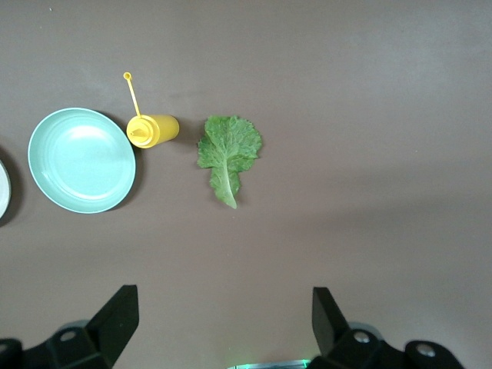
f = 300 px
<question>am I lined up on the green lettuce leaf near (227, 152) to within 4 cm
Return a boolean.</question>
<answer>False</answer>
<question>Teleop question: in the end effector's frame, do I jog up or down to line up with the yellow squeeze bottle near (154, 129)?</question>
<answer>Up.</answer>
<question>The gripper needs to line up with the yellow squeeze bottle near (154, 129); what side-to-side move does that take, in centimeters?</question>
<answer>Left 11.9 cm.</answer>
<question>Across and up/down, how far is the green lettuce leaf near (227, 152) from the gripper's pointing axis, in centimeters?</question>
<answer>Left 2.2 cm, up 7.5 cm.</answer>
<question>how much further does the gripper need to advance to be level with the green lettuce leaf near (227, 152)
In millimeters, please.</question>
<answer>400 mm.</answer>
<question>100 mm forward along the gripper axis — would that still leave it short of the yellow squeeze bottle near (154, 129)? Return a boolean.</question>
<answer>True</answer>
